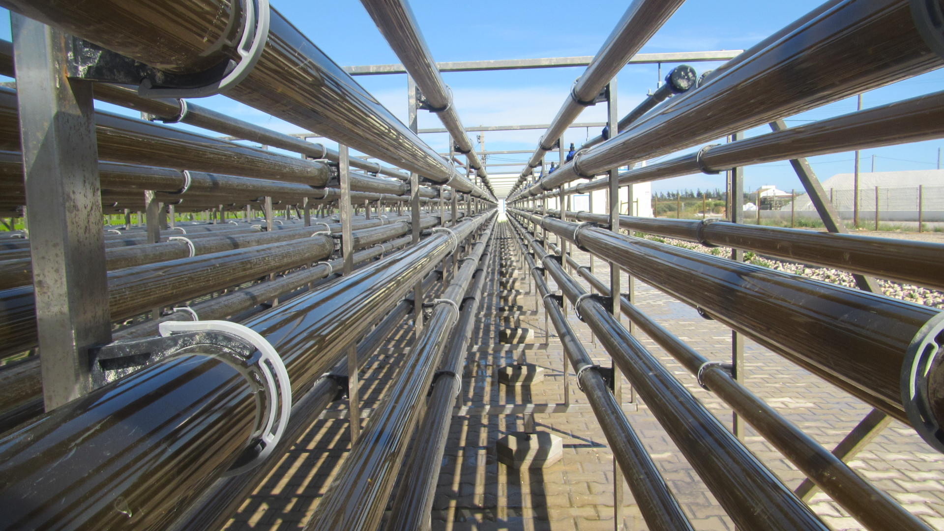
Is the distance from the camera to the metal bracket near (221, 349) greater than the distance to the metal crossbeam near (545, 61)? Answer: no
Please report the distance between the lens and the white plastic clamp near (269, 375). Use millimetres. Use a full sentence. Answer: The distance from the camera to the white plastic clamp near (269, 375) is 315 millimetres.
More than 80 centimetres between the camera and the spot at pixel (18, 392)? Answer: no
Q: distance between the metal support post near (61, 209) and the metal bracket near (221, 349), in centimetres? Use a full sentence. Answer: From the metal support post near (61, 209) to the metal bracket near (221, 349) it is 11.3 centimetres.
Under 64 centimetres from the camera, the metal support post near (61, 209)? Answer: yes
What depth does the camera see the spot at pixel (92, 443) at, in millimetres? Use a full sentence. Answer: The spot at pixel (92, 443) is at a depth of 245 millimetres.
